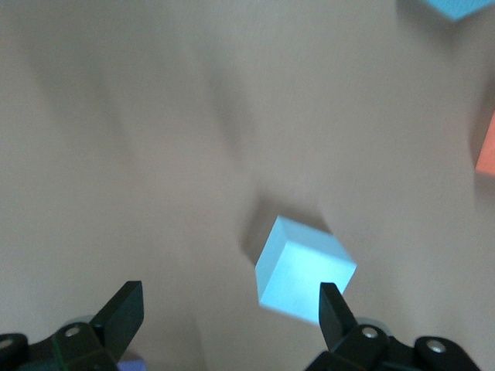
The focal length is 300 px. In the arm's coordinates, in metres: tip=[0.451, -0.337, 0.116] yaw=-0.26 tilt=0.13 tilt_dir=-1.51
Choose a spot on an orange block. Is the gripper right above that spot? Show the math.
Orange block: pixel (483, 160)
Going straight down, the gripper lands at: (233, 226)
Offset right in the image: about 0.233 m
Offset up in the image: about 0.058 m
Image right, in the arm's axes = (cos(yaw), sin(yaw)) = (cos(-0.26), sin(-0.26)) = (0.966, -0.257)
Image up, in the arm's axes = (-sin(yaw), cos(yaw)) = (0.257, 0.966)
Move = offset right * image right + offset up * image up = 0.233 * (0.966, -0.257) + 0.058 * (0.257, 0.966) = (0.240, -0.004) m
New position = tip + move = (0.451, -0.337) + (0.240, -0.004) = (0.691, -0.341) m
Length of the move = sqrt(0.240^2 + (-0.004)^2) = 0.240 m
Lined up (within 0.02 m)? 0.240 >= 0.02, so no
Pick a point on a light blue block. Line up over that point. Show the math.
Light blue block: pixel (302, 256)
Going straight down, the gripper lands at: (233, 226)
Offset right in the image: about 0.053 m
Offset up in the image: about -0.006 m
Image right, in the arm's axes = (cos(yaw), sin(yaw)) = (cos(-0.26), sin(-0.26)) = (0.966, -0.257)
Image up, in the arm's axes = (-sin(yaw), cos(yaw)) = (0.257, 0.966)
Move = offset right * image right + offset up * image up = 0.053 * (0.966, -0.257) + (-0.006) * (0.257, 0.966) = (0.050, -0.019) m
New position = tip + move = (0.451, -0.337) + (0.050, -0.019) = (0.501, -0.356) m
Length of the move = sqrt(0.050^2 + (-0.019)^2) = 0.053 m
Already lined up (within 0.02 m)? 0.053 >= 0.02, so no
